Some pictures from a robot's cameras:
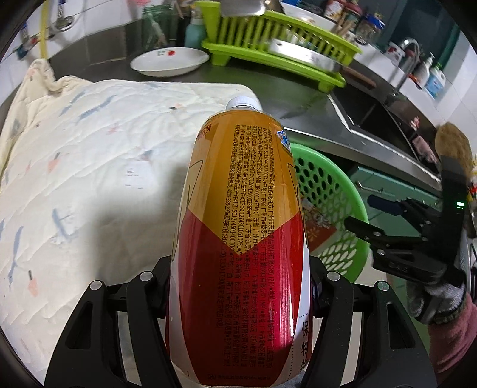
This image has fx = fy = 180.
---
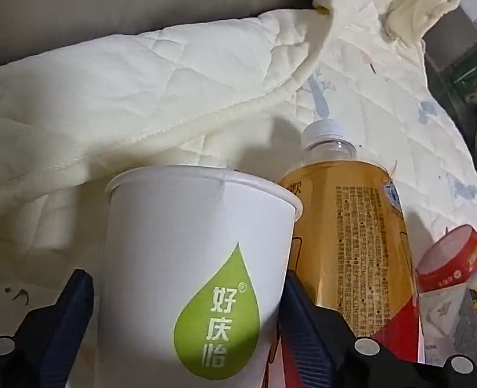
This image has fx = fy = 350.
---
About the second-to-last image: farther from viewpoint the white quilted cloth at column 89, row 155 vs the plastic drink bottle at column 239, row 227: the white quilted cloth
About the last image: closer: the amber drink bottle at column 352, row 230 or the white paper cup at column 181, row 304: the white paper cup
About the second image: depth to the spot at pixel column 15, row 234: 11.2 cm
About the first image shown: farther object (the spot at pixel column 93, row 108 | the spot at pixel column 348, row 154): the spot at pixel column 348, row 154
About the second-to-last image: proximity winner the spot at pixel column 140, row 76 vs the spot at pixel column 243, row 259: the spot at pixel column 243, row 259
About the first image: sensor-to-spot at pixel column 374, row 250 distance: 13.3 cm
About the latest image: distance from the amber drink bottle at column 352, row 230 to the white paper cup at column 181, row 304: 7.0 cm
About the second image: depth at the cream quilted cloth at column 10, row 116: 10.2 cm
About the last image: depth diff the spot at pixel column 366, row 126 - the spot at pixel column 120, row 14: 12.9 cm
